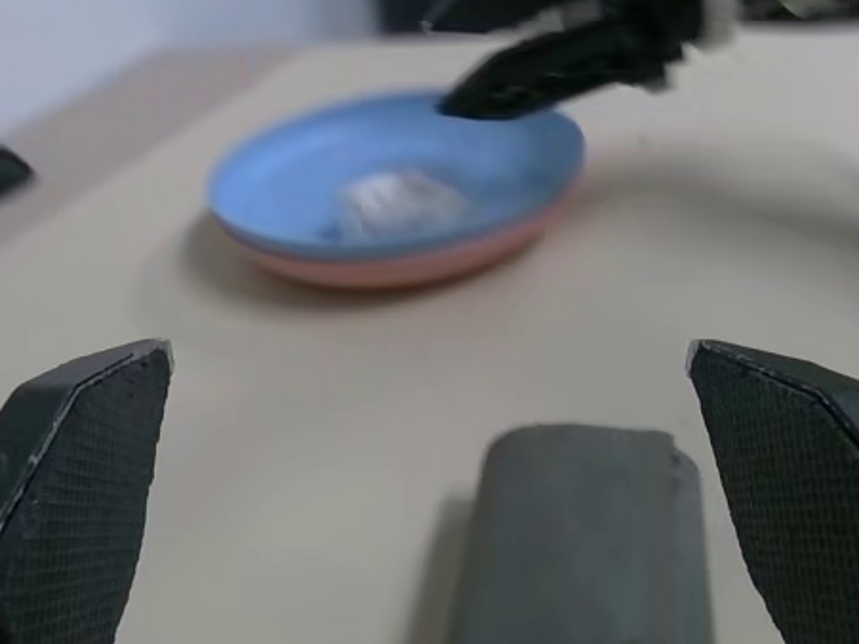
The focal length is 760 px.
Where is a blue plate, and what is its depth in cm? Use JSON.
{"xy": [279, 189], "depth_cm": 43.5}
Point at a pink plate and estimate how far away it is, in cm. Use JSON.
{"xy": [465, 258], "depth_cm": 33.9}
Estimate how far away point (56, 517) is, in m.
0.07
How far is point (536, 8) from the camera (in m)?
0.34
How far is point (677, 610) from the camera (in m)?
0.18
